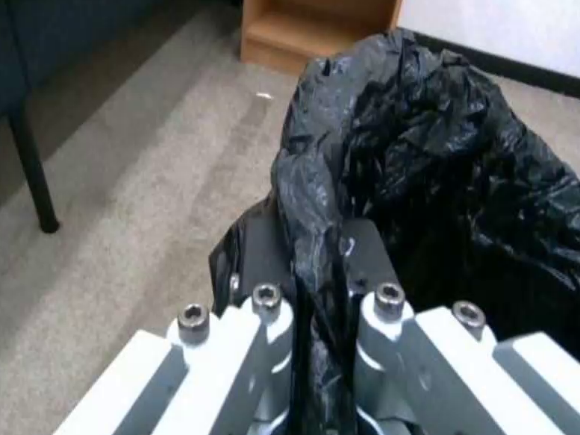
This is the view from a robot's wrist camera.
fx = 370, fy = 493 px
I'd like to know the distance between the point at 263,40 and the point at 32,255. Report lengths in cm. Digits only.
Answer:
69.5
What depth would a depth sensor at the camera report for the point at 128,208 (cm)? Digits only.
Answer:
63.6
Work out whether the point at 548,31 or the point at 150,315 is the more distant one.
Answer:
point at 548,31
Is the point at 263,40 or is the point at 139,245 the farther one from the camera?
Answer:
point at 263,40
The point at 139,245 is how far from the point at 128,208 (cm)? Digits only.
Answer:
7.6
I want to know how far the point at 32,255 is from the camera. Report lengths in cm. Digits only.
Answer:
54.7
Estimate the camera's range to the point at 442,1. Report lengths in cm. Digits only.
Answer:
119.4
